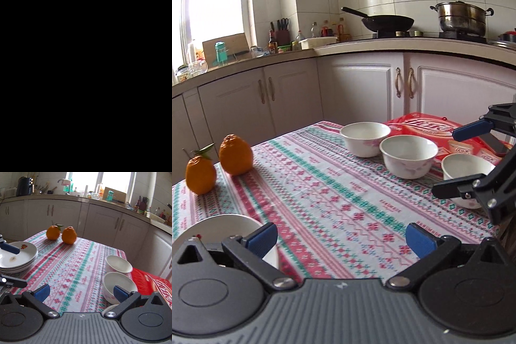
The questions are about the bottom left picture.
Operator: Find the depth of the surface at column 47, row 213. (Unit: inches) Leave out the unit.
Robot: 42.7
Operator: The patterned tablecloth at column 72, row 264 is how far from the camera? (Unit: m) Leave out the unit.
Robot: 0.377
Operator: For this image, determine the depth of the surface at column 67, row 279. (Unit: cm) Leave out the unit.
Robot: 30.6
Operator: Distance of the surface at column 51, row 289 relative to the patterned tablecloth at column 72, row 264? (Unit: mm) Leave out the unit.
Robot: 143
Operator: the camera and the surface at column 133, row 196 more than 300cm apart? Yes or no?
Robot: no
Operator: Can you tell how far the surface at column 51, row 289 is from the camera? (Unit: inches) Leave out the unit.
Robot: 10.1
